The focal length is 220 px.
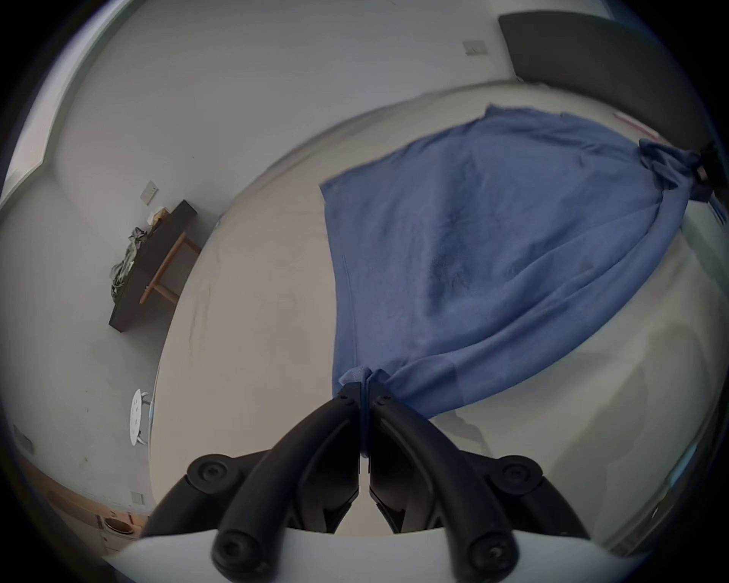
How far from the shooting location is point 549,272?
0.14 metres

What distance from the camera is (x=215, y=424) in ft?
0.73

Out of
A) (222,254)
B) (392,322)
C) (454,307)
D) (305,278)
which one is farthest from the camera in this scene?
(222,254)

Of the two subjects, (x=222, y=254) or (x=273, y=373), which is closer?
(x=273, y=373)

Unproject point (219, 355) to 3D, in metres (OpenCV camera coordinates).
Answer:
(-0.241, 0.104, 0.296)

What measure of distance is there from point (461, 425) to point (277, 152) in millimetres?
1323

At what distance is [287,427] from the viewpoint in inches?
7.20

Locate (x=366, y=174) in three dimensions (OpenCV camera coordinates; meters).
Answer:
(0.003, -0.230, 0.380)

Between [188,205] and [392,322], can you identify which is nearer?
[392,322]

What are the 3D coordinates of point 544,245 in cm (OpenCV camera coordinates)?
(16.6, -4.3, 15.2)

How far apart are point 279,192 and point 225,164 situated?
0.72 metres

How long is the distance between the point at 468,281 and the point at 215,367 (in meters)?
0.38

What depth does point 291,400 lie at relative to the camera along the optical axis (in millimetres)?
199

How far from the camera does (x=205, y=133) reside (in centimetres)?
73.9

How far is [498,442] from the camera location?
0.360 ft

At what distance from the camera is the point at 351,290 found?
236mm

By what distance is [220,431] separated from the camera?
0.21m

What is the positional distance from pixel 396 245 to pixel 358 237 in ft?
0.21

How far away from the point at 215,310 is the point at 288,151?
100.7 centimetres

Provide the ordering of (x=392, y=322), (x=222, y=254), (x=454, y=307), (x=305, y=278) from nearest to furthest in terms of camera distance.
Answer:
1. (x=454, y=307)
2. (x=392, y=322)
3. (x=305, y=278)
4. (x=222, y=254)

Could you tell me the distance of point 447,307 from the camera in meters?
0.17

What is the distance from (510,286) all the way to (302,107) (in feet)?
4.01

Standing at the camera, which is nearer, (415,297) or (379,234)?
(415,297)
